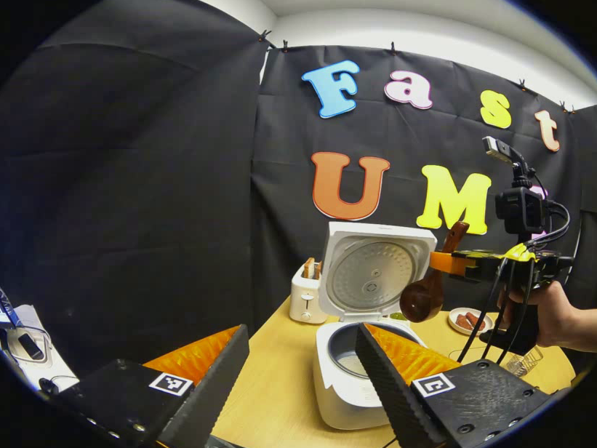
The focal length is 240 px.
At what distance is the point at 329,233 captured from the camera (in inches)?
16.70

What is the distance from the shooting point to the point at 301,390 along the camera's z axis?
40.2cm

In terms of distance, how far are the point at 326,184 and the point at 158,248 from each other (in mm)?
736

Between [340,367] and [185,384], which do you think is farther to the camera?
[340,367]

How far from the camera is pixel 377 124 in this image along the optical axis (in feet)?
2.983

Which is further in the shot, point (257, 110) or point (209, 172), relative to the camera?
point (257, 110)

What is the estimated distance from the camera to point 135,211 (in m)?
0.603

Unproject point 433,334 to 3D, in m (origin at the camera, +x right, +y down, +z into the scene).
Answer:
(0.460, 0.435, 0.614)

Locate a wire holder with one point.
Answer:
(527,361)

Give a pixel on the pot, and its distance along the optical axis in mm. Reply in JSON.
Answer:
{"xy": [349, 356], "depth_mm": 476}

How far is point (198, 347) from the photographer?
10.4 cm

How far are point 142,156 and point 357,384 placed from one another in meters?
0.862

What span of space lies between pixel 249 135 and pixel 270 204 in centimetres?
36.2

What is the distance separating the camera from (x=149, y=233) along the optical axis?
25.69 inches

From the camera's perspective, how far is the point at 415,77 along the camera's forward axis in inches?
31.47

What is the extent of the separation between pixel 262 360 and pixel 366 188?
2.736ft

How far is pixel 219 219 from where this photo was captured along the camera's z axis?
2.901 feet

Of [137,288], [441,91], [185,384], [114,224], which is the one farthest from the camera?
[441,91]

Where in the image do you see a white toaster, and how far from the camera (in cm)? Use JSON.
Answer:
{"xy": [304, 294], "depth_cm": 70.0}

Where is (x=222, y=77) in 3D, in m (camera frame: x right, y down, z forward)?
(-0.327, -0.688, 0.744)

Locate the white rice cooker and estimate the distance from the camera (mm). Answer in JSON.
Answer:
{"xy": [331, 396], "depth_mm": 261}
